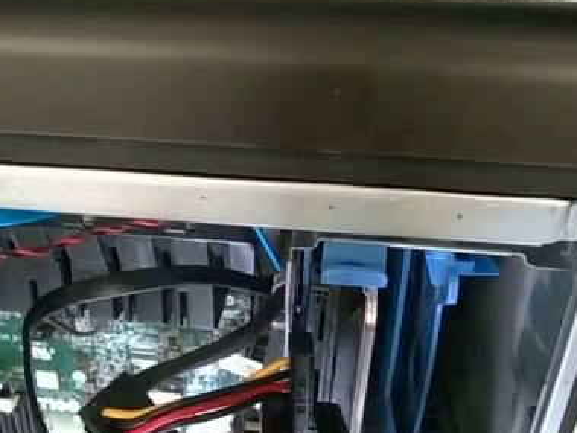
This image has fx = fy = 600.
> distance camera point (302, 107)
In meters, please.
I'd estimate 0.125 meters.
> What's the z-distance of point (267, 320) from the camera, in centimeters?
It's 18.1 centimeters away.
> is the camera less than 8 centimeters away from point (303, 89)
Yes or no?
No.
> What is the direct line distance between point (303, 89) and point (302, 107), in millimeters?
Somewhere around 4 millimeters.
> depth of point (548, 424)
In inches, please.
About 6.0 inches from the camera.
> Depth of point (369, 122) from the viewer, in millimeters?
That's 125 millimeters.
